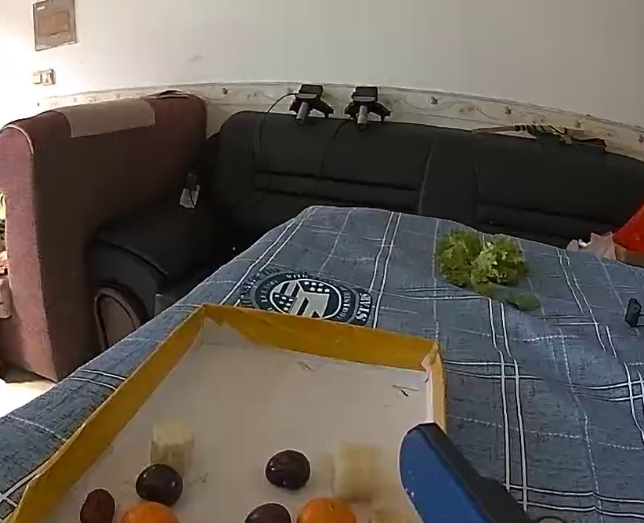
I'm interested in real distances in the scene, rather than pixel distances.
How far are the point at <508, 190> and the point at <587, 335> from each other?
1.13 metres
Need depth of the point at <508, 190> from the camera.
1.55 metres
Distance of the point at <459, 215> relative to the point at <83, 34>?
1.93 metres
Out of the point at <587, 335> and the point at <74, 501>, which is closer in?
the point at <74, 501>
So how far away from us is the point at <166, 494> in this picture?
0.26 metres
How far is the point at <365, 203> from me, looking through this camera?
1.65 metres
